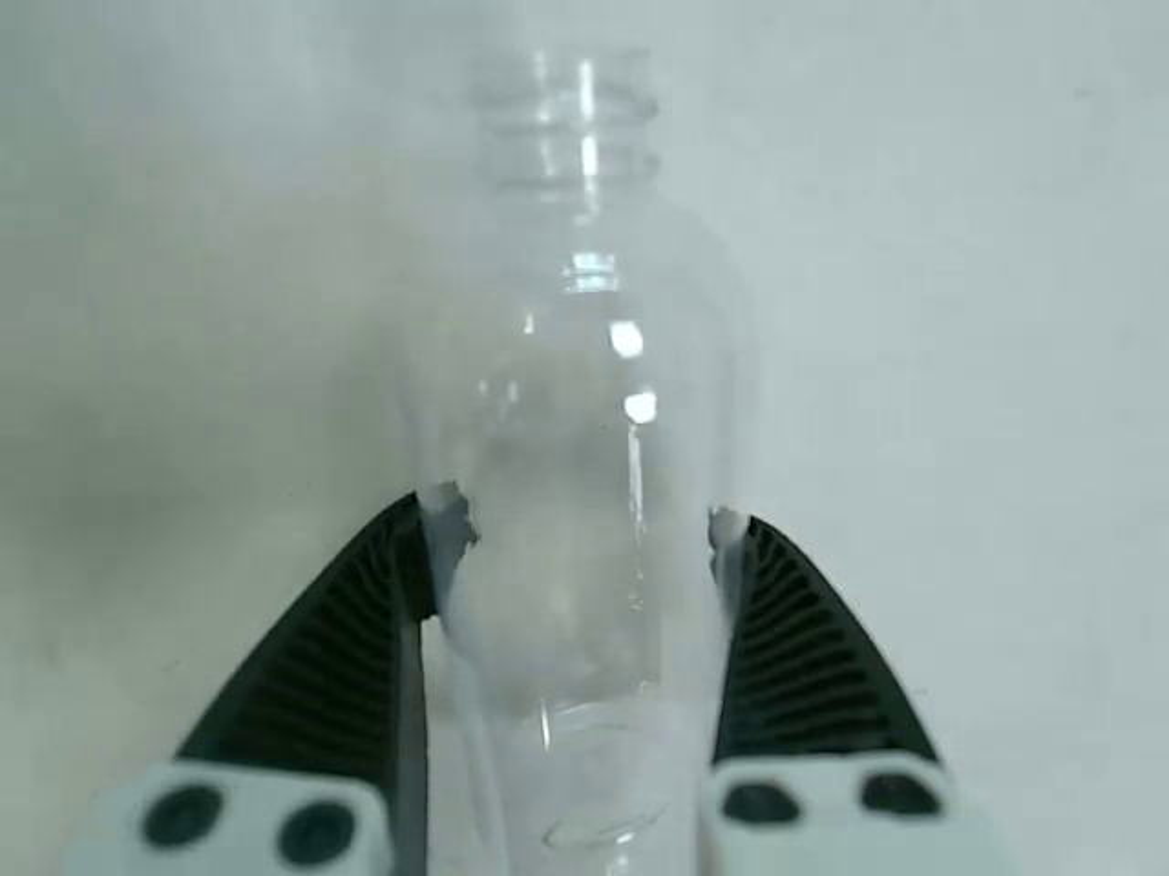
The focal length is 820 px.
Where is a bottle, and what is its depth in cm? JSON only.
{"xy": [578, 373], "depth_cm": 13.1}
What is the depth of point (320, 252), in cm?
11.9
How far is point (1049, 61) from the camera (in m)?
0.127
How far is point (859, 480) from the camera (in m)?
0.145
